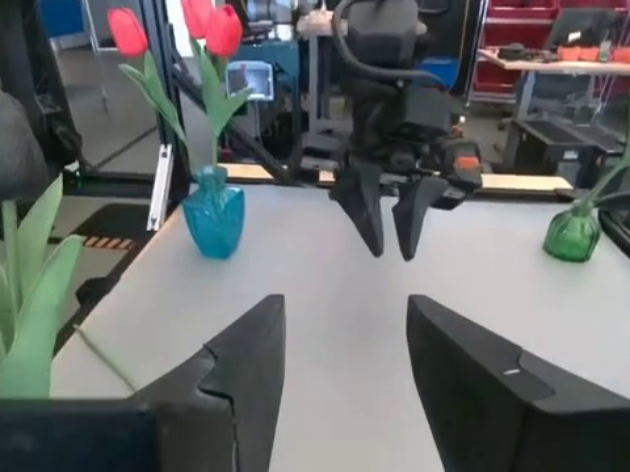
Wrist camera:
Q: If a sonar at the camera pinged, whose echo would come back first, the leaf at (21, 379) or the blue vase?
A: The leaf
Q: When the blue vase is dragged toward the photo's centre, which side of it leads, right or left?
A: Right
